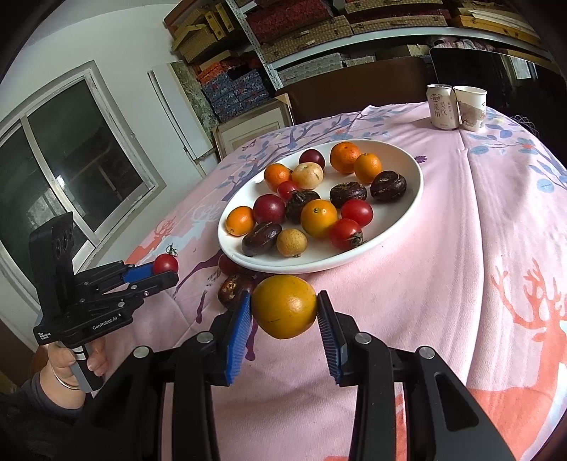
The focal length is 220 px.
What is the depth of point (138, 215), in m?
1.118
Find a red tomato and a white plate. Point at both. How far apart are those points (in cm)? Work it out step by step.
Red tomato: pixel (357, 210), depth: about 19.5 cm
White plate: pixel (390, 154), depth: about 24.9 cm
Gap in the image plane: about 11.3 cm
Depth gap = 24.9 - 19.5 = 5.4 cm
Total distance = sqrt(gap in the image plane^2 + depth gap^2) = sqrt(11.3^2 + 5.4^2) = 12.5 cm
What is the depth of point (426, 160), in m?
0.257
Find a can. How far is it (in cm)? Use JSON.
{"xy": [442, 98], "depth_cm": 26.2}
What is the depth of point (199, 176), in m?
1.483
